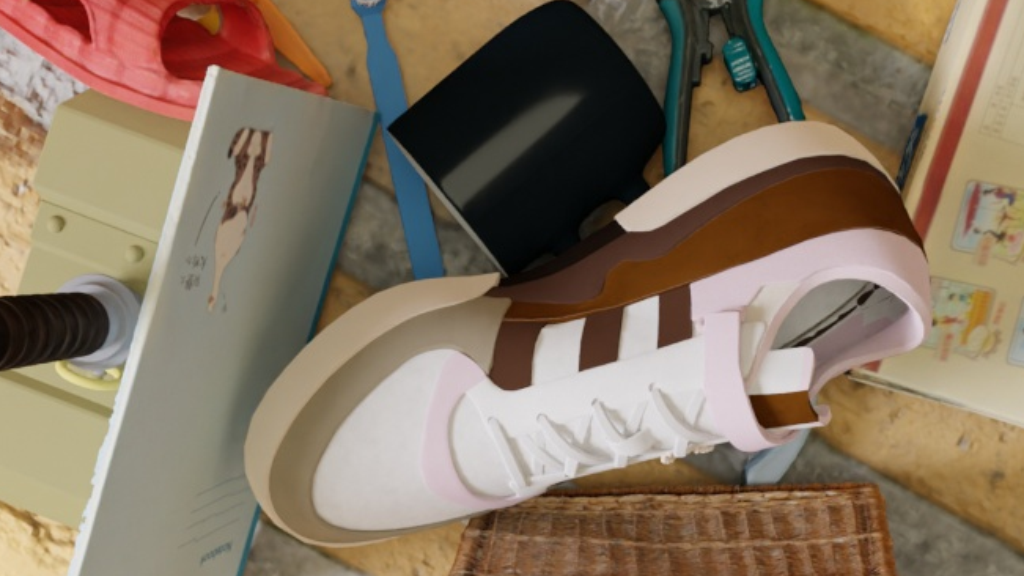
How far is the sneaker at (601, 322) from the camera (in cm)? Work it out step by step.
Edge pixels: (260, 508), (912, 223)
True size parallel to the image plane: about 28.6 cm
Size in the image = sqrt((912 - 260)^2 + (508 - 223)^2) = 712 px
Focal length: about 1440 px
Distance from the camera = focal length * true size / size in the image = 1440 * 28.6 / 712 = 57.8 cm
